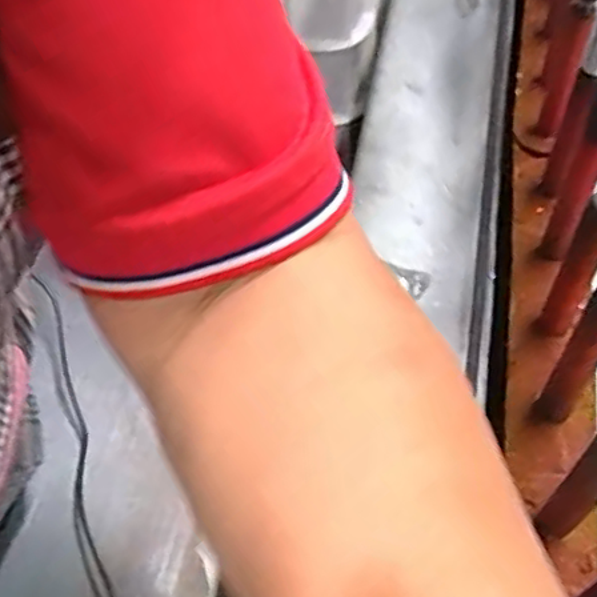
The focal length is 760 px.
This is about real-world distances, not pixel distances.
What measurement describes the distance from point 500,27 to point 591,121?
25.2 cm

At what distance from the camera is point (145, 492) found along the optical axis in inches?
22.03

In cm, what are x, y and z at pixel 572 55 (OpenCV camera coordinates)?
(16.0, -14.2, 43.3)

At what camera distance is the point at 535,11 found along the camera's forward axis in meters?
0.559

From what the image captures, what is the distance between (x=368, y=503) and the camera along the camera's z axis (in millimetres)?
163

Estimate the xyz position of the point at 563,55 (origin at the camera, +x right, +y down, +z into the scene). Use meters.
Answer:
(0.162, -0.148, 0.452)

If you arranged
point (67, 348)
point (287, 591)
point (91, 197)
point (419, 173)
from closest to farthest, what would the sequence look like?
point (287, 591), point (91, 197), point (419, 173), point (67, 348)

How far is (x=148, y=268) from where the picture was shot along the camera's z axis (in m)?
0.208

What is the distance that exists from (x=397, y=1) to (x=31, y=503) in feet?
1.558

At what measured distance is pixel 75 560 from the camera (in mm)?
533

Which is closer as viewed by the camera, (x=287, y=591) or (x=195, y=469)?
(x=287, y=591)

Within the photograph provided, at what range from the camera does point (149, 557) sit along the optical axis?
532 mm

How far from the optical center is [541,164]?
1.490 feet

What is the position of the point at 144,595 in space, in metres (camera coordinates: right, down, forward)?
(-0.104, 0.201, 0.519)

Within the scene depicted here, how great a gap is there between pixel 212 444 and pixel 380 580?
0.064m

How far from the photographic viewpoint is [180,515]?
1.797 ft

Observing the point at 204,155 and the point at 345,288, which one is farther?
the point at 345,288

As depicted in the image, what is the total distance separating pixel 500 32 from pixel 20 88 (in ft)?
1.560

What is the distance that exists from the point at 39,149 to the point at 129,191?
24 millimetres

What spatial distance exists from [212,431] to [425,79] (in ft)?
1.391

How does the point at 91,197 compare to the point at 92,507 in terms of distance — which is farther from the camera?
the point at 92,507

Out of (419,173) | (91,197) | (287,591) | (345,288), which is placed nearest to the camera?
(287,591)

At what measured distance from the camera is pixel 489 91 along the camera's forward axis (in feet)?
1.754
